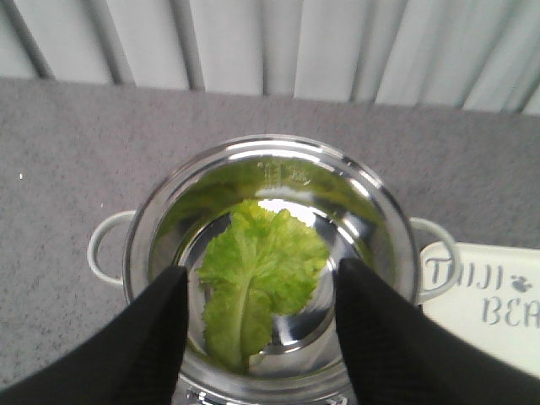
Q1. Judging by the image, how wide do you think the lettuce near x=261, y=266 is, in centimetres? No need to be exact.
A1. Around 10 centimetres across.

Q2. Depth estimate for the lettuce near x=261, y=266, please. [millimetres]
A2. Close to 388 millimetres.

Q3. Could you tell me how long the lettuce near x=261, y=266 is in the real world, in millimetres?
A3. Best guess, 149 millimetres.

